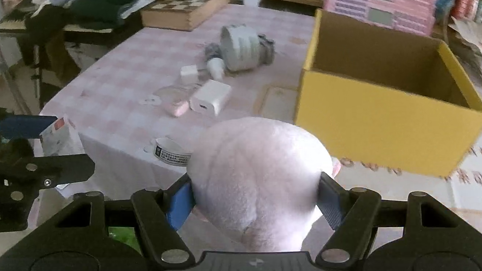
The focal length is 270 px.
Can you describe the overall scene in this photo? A black gripper is holding a pale pink, soft-looking object in front of a table with a checked cloth. An open yellow box stands on the right, and several small white and grey items lie on the table. More items, including a wooden box or board, are visible in the background.
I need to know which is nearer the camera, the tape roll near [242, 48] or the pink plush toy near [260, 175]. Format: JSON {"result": "pink plush toy"}
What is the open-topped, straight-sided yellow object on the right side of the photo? It is an open box that looks like cardboard.
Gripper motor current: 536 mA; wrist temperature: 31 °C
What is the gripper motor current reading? The gripper motor current is 536 mA.
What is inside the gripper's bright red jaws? The gripper's jaws are not bright red but black with blue parts, and they hold a pale pink, soft-looking object.
